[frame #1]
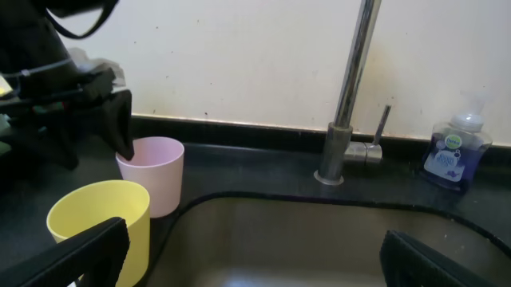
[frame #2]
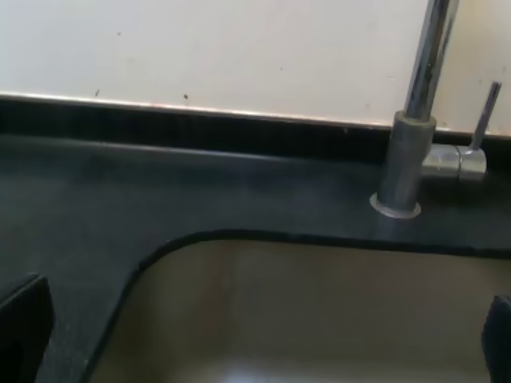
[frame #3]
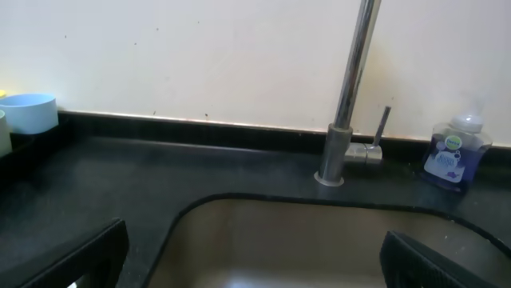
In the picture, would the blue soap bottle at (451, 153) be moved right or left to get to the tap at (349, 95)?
Left.
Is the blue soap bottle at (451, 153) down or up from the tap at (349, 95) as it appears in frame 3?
Down.
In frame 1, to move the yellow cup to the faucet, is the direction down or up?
Up.
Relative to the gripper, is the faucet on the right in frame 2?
Yes.
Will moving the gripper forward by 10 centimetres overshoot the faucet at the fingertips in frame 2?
No.
